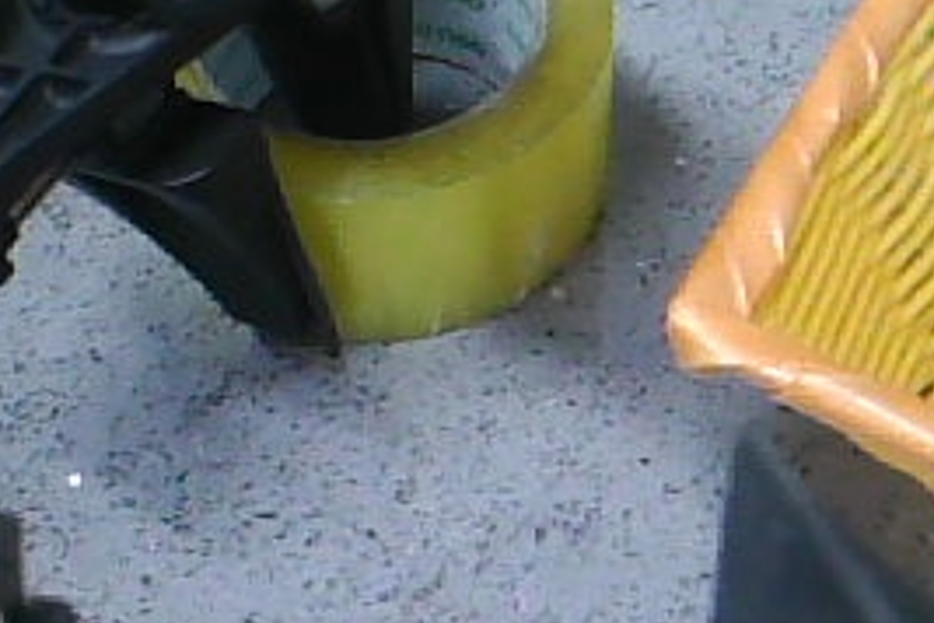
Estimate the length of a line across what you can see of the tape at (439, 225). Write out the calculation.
Physical size ≈ 7.5 cm
Opposite edges: (299, 226), (609, 66)
Size in the image = √((609 − 299)² + (226 − 66)²) = 349 px
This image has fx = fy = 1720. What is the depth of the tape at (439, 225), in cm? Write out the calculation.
Distance = focal length × physical size ÷ size in the image = 1720 × 7.5 ÷ 349 = 37.0 cm
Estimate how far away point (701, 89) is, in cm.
42.7
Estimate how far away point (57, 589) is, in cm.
34.5
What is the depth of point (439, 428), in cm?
36.4
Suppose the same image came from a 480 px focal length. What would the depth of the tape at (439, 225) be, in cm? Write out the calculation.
Distance = focal length × physical size ÷ size in the image = 480 × 7.5 ÷ 349 = 10.3 cm
